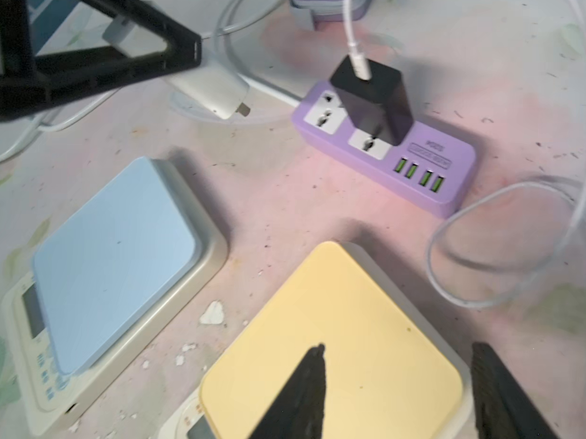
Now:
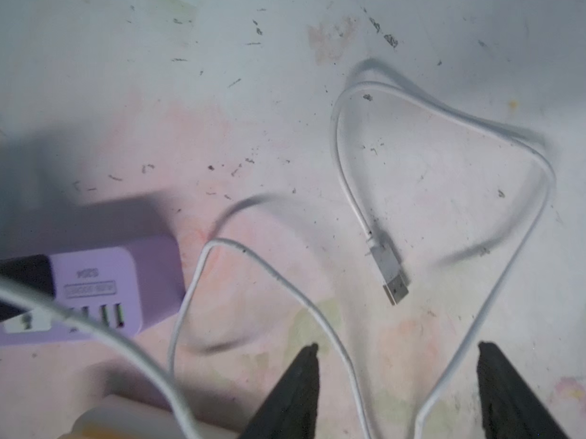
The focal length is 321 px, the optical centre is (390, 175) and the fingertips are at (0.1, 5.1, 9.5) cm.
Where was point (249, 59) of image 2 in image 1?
out of view
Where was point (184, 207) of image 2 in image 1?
[501, 157]
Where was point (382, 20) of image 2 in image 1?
out of view
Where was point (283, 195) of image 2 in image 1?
out of view
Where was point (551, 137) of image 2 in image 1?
out of view
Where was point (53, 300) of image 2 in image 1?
[396, 145]
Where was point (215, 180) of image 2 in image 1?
[538, 153]
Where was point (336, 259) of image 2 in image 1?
out of view
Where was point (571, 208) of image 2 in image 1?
out of view
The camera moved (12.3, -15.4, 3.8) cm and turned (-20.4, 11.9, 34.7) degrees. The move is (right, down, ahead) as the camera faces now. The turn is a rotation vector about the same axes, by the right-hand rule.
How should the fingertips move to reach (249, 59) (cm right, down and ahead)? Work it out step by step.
Same point in image 1: out of view, so can't triangulate
Depth by eye ≈ 19.8 cm
Right of the camera ≈ -8.7 cm
Down from the camera ≈ -6.7 cm
Offset = (right, down, depth) − fingertips = (-8.7, -6.7, 19.8) − (0.1, 5.1, 9.5) = (-8.8, -11.8, 10.3) cm
Between the fingers? no
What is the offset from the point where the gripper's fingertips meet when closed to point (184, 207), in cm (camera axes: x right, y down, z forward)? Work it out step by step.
Same point in image 1: (501, 157)
Lens distortion: small
Without the rotation = (501, 157) rotated by (20.4, -11.9, -34.7) degrees = (375, -2)
Parallax in y = -2 − 207 = -209 px
Pixels from centre = -2 − 175 = -177 px
Depth = (focal length × move down − pixels from centre × move ahead) ÷ parallax = (321 × (-15.4) − (-177) × 3.8) ÷ (-209) = (-4943.4 − (-672.6)) ÷ (-209) = -4270.8 ÷ (-209) = 20.4 cm
Right of the camera = (x − centre x) × depth ÷ focal length = (184 − 390) × 20.4 ÷ 321 = -13.1 cm
Down from the camera = (y − centre y) × depth ÷ focal length = (207 − 175) × 20.4 ÷ 321 = 2.0 cm
Offset = (right, down, depth) − fingertips = (-13.1, 2.0, 20.4) − (0.1, 5.1, 9.5) = (-13.2, -3.1, 10.9) cm
Between the fingers? no
